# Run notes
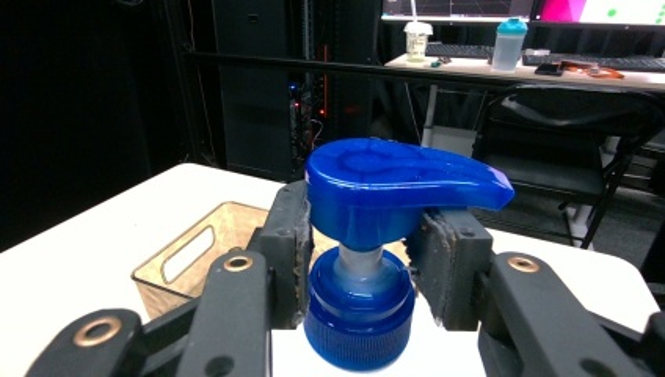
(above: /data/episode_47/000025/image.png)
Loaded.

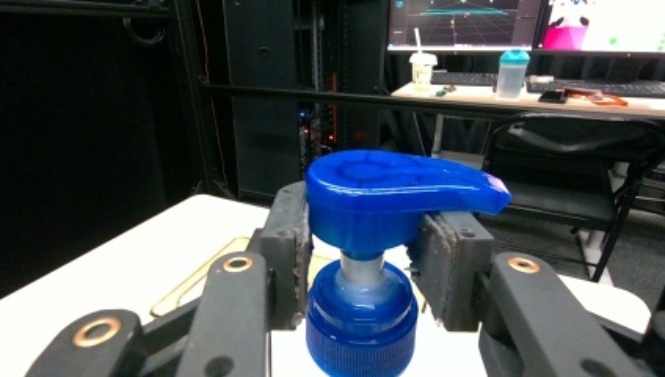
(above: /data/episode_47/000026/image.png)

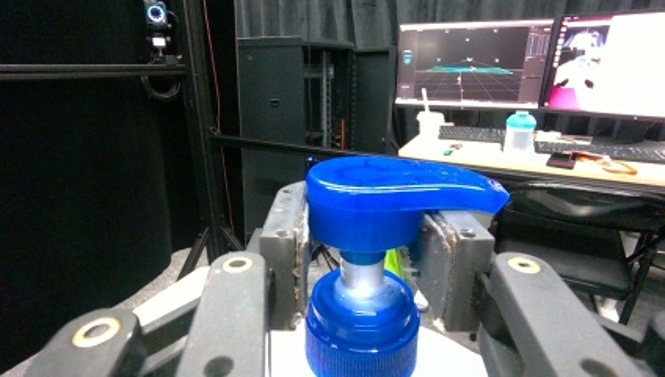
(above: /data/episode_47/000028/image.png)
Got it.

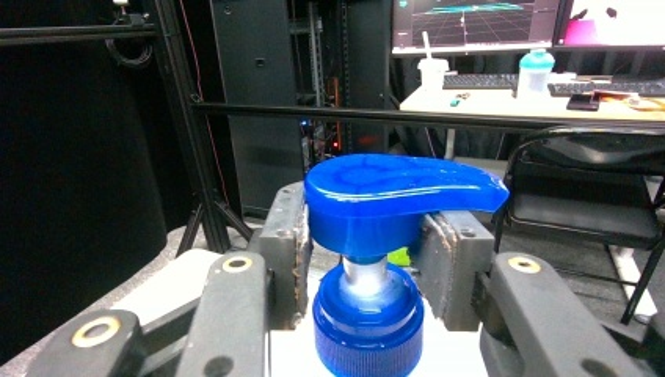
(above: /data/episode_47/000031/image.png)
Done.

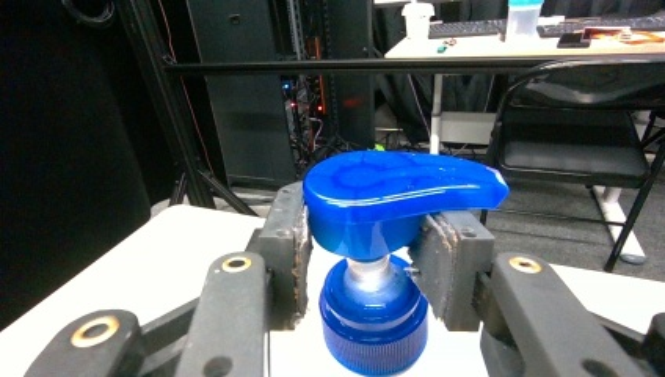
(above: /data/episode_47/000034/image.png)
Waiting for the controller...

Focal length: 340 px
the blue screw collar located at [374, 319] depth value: 9 centimeters
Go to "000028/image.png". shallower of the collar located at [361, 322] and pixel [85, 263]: the collar located at [361, 322]
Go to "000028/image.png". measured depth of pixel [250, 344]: 5 centimeters
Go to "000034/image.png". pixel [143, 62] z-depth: 124 centimeters
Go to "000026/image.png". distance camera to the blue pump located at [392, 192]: 8 centimeters
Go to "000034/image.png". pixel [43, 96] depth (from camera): 106 centimeters
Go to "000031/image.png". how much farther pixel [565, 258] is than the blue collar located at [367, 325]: 142 centimeters
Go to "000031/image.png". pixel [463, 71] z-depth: 151 centimeters
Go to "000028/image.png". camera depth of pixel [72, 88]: 110 centimeters
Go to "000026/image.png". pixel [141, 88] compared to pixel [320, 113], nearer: pixel [141, 88]
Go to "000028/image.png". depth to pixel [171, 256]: 173 centimeters
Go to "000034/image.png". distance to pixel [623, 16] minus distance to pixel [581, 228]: -24 centimeters
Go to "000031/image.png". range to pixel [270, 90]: 154 centimeters
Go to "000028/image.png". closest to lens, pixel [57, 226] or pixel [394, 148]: pixel [57, 226]
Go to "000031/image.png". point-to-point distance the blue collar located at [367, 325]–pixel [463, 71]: 163 centimeters
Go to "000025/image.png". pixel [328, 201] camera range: 8 centimeters
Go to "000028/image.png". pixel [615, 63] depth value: 123 centimeters
